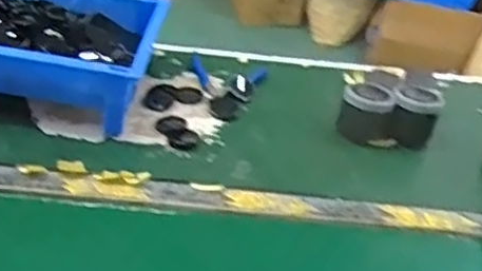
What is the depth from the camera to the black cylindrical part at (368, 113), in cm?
85.9
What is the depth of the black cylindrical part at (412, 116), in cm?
85.3
